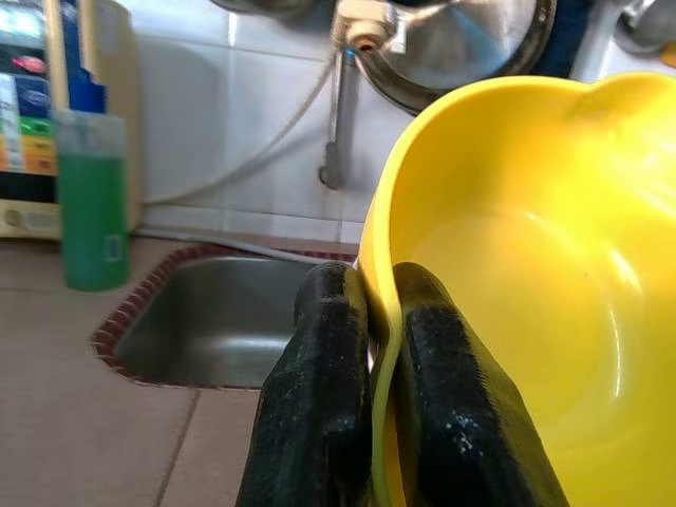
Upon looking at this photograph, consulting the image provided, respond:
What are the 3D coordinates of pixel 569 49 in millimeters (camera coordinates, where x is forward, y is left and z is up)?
(612, -336, 295)

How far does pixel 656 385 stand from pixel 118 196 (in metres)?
0.444

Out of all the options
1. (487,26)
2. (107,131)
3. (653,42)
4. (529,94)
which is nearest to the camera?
(529,94)

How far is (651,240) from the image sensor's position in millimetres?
143

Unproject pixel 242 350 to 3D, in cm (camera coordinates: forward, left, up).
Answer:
(63.3, 14.4, -14.6)

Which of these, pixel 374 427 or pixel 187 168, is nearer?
pixel 374 427

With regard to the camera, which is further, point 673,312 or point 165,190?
point 165,190

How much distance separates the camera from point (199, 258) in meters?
0.591

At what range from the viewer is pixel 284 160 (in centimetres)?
66.4

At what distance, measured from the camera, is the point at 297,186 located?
67.9 cm

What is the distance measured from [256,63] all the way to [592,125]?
0.576 meters

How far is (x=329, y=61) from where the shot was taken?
61.3 cm

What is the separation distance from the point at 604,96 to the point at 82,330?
39.9 cm

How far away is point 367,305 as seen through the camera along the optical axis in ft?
0.283

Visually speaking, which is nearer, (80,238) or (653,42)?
(80,238)

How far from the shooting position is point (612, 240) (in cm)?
15.2

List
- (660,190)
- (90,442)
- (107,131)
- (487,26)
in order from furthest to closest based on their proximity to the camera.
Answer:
(487,26)
(107,131)
(90,442)
(660,190)

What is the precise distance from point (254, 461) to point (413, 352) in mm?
28

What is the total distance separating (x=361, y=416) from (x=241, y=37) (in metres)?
0.661

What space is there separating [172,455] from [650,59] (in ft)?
2.793

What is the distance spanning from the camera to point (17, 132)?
17.67 inches

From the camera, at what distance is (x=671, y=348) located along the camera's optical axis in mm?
139

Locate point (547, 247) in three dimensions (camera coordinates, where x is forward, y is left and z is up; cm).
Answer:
(15.6, -7.7, 0.2)
